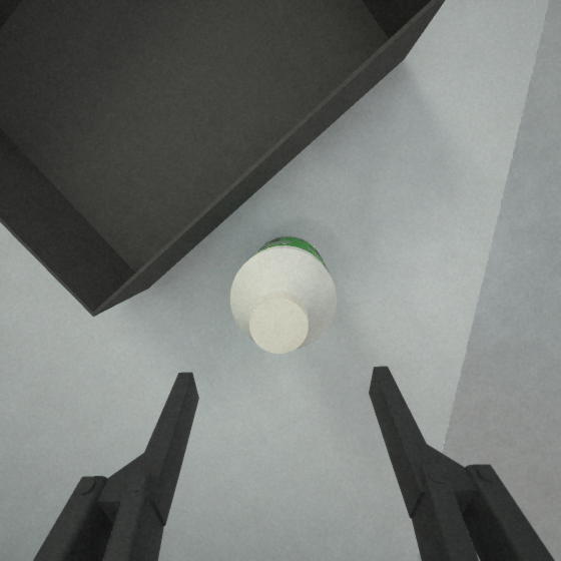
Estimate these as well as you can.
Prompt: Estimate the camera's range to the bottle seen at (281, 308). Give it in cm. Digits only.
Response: 14.9

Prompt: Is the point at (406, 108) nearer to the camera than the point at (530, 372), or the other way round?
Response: point at (406, 108)

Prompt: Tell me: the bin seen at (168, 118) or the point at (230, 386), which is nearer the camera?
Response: bin seen at (168, 118)

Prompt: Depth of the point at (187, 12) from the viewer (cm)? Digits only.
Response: 24.2

